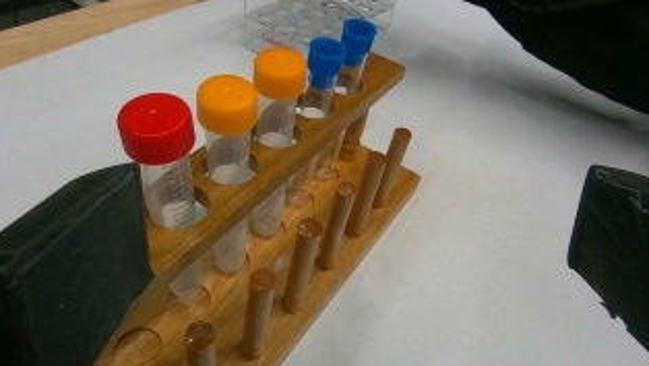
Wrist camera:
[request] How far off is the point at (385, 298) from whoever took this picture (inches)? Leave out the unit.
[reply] 9.9
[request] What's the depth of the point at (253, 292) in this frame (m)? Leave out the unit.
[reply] 0.162
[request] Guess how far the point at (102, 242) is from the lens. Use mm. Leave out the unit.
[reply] 71
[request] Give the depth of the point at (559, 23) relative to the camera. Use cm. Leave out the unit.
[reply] 36.3
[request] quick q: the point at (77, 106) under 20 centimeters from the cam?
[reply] no
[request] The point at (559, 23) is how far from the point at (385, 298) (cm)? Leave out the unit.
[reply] 27.4
